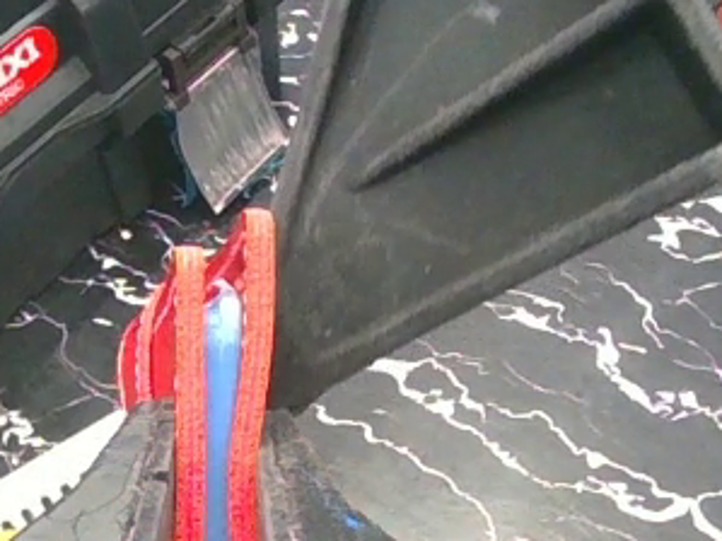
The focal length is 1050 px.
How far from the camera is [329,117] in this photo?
0.154m

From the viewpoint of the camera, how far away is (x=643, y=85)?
14.1 centimetres

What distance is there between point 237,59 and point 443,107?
0.406 meters

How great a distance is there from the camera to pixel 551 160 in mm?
146

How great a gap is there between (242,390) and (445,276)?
0.129 feet

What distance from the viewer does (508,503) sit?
454 mm

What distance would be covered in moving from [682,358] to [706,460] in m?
0.053

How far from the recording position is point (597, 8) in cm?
14.2

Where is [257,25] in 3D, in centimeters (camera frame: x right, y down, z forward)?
(-5.6, -12.8, 54.8)

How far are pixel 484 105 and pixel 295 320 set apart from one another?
4.2cm

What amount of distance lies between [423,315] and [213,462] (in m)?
0.043

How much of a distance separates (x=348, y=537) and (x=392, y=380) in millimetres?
404

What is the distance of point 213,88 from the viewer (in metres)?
0.531

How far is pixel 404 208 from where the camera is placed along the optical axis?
152mm

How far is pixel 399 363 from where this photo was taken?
503mm

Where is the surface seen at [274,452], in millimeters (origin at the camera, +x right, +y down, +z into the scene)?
(-10, 21, 122)

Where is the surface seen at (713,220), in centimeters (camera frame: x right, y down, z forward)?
(17.5, -2.4, 55.2)

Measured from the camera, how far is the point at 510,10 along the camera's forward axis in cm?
14.5
